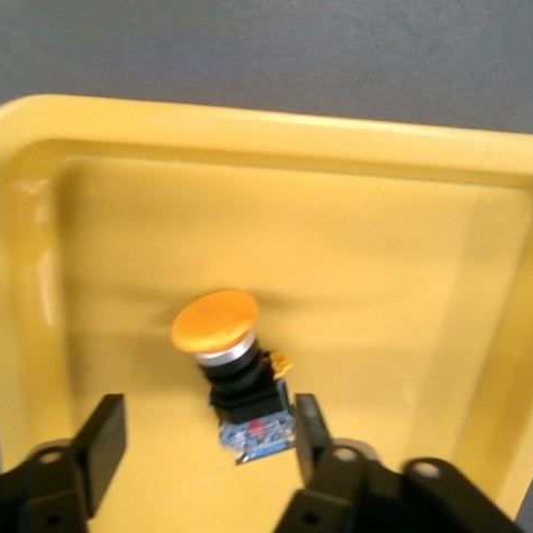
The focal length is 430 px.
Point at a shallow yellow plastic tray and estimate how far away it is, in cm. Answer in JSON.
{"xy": [406, 255], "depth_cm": 20.4}
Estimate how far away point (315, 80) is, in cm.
17.7
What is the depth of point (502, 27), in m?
0.173
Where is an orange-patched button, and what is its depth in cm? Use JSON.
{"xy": [214, 322], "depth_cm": 18.6}
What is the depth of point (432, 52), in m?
0.175
